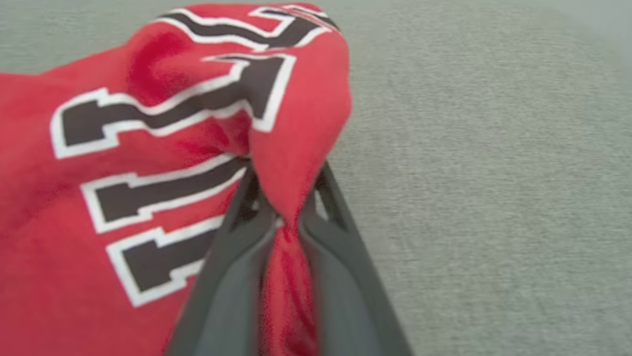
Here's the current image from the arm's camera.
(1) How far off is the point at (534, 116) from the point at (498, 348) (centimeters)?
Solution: 12.4
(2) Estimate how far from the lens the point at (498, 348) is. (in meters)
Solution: 0.159
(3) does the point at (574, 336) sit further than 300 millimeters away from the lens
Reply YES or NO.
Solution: NO
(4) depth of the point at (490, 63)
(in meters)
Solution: 0.259
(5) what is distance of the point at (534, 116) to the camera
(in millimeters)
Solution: 234
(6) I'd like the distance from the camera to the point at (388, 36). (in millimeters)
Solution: 266
